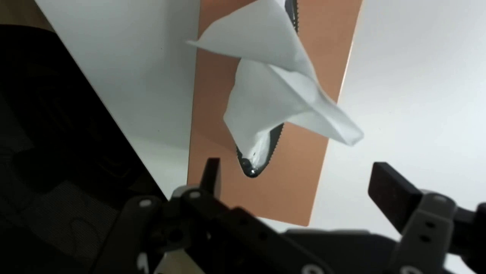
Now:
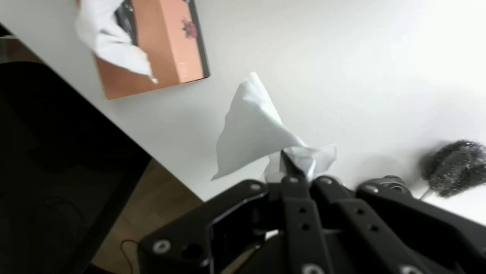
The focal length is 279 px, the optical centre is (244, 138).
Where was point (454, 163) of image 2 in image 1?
out of view
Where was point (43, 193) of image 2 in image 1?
[19, 218]
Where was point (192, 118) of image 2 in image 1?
hidden
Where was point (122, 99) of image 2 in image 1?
[175, 154]
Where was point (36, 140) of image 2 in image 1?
[28, 143]
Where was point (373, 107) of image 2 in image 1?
out of view
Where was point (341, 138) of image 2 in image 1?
out of view
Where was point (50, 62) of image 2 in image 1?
[91, 73]
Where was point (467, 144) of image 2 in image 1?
out of view
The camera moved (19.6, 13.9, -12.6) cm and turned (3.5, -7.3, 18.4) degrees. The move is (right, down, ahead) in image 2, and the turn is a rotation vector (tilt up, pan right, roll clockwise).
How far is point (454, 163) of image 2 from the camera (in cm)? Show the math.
Match in image 1: out of view, so can't triangulate
Depth ≈ 40.4 cm
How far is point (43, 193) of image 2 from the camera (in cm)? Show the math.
Match in image 1: (19, 218)
Lens distortion: small
Corrected for the turn = (19, 218) rotated by (-3.5, 7.3, -18.4) degrees = (103, 287)
Shift in y = 287 - 193 = 94 px
Pixels from centre = 287 - 138 = 149 px
Depth = (focal length × move down - pixels from centre × move ahead) / shift = (279 × 13.9 - 149 × (-12.6)) / 94 = (3878.1 - (-1877.4)) / 94 = 5755.5 / 94 = 61.2 cm
